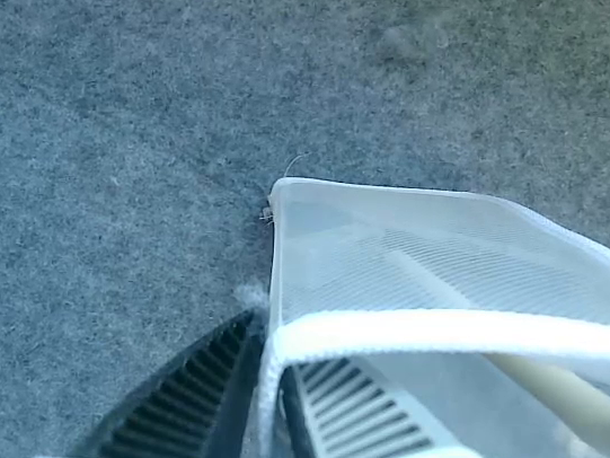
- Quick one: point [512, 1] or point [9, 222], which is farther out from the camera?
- Point [512, 1].
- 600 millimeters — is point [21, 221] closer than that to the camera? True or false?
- True.
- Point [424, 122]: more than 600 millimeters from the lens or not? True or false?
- False.
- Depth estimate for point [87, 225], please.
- 280 millimeters.
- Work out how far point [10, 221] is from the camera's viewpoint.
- 277 millimeters.
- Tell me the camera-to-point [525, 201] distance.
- 303 millimeters.
